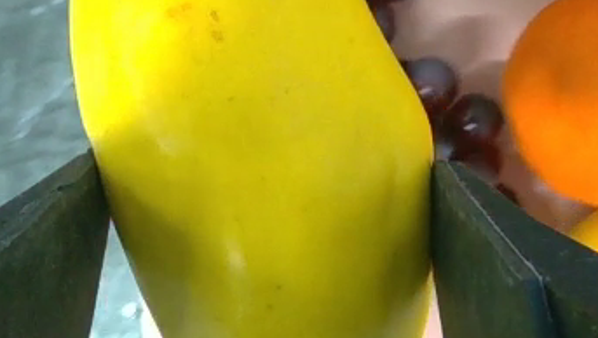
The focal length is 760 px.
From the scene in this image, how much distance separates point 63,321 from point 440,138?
0.620 feet

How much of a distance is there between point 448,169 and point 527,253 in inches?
1.59

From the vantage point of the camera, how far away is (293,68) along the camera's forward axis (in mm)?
125

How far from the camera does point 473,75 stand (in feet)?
1.005

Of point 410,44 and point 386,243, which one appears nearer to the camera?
point 386,243

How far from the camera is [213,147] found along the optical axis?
0.125 m

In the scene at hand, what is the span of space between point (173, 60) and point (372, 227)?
0.146ft

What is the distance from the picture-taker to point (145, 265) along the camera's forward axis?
0.140 metres

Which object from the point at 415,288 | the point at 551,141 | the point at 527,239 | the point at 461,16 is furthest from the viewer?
the point at 461,16

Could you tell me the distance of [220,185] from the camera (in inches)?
4.95

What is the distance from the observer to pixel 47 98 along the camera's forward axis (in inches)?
13.75

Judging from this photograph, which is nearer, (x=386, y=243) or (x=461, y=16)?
(x=386, y=243)

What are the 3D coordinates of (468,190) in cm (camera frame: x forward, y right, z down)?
(12.1, 2.7, 0.3)

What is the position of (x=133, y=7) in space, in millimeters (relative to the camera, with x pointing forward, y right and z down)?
(125, -28, -27)

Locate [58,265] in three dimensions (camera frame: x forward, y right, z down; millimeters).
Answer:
(115, -36, 14)

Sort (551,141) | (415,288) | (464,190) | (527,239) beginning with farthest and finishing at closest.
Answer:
1. (551,141)
2. (415,288)
3. (464,190)
4. (527,239)

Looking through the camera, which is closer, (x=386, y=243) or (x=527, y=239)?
(x=527, y=239)

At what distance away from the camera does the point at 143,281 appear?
143 mm

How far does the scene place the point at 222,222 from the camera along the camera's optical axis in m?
0.127

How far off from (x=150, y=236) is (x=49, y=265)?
0.083 feet

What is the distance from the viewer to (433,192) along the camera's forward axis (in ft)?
0.466

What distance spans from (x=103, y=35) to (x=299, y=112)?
0.119 feet

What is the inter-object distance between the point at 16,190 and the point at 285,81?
0.892 feet
